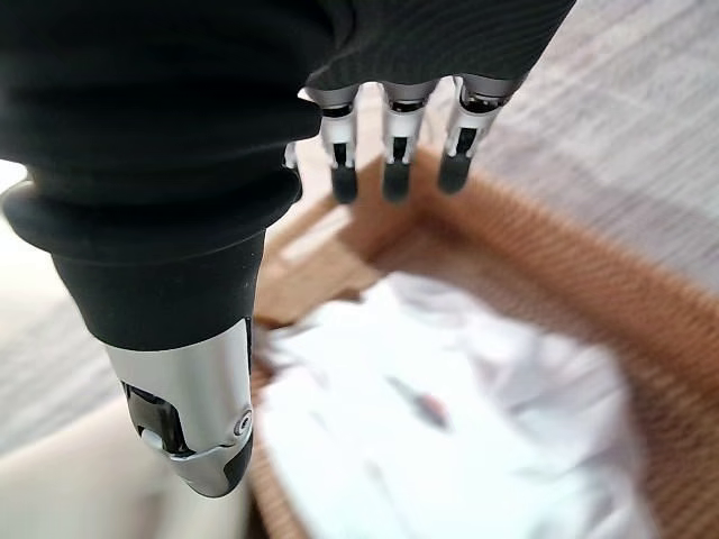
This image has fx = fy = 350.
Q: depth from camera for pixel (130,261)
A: 64 mm
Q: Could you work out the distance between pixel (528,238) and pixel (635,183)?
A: 244 mm
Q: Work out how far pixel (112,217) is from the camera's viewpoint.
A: 60 mm
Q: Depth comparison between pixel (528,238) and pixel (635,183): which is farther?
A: pixel (635,183)
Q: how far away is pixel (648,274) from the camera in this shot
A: 219 mm
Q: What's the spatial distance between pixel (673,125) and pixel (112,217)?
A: 603 mm
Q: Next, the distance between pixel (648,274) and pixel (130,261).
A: 274 mm
